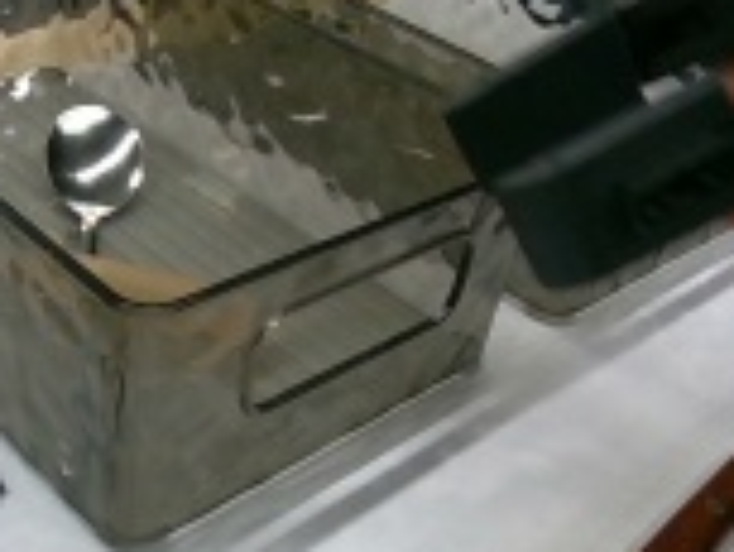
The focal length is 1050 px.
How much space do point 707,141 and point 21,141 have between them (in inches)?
12.08

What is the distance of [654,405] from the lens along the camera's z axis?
1.137ft

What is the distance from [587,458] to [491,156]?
0.381 feet

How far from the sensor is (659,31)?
0.237 m

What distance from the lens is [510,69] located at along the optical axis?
0.785 feet

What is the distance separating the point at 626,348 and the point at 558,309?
2.7 cm

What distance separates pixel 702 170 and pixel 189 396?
11.9 centimetres

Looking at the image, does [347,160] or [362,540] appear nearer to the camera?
[362,540]

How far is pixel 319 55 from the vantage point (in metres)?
0.363

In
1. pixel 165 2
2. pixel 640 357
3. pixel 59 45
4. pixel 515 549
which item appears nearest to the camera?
pixel 515 549

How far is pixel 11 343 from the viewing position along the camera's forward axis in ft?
0.832

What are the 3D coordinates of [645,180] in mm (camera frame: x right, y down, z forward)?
(47, -16, 183)

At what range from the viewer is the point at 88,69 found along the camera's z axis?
46.5 cm

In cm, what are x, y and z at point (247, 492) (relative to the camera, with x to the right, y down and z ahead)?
(-3.3, 5.9, 27.8)

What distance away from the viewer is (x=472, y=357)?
34.1 centimetres

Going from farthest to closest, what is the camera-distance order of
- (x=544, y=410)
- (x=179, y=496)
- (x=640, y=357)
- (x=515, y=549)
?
1. (x=640, y=357)
2. (x=544, y=410)
3. (x=515, y=549)
4. (x=179, y=496)

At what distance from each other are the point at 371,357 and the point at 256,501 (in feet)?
0.167

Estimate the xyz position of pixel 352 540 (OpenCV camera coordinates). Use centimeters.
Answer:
(-0.4, 7.0, 27.1)

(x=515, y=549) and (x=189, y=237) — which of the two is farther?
(x=189, y=237)

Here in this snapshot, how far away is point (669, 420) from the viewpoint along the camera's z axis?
0.341 m

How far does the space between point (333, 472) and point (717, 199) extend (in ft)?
0.470

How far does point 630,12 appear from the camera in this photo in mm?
237

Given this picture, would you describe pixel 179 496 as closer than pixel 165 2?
Yes
